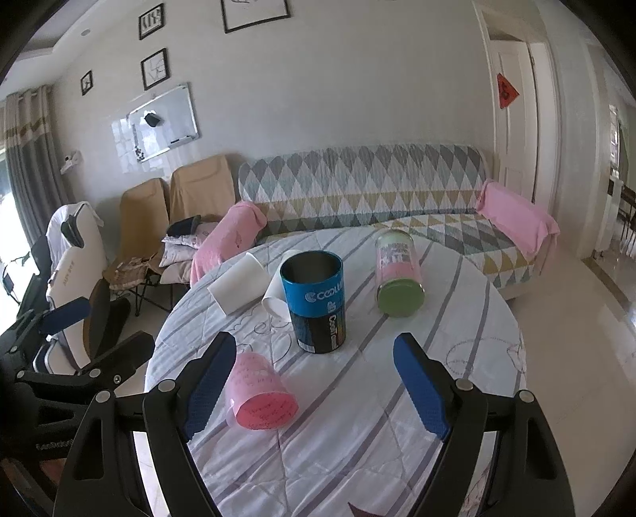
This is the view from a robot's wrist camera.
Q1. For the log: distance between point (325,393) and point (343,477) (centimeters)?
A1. 9.6 centimeters

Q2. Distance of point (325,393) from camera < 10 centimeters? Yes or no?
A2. No

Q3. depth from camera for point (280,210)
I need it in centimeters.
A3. 138.3 centimeters

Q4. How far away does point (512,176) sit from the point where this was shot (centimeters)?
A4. 177.7 centimeters

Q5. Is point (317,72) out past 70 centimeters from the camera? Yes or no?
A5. Yes

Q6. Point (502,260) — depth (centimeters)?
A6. 90.2 centimeters

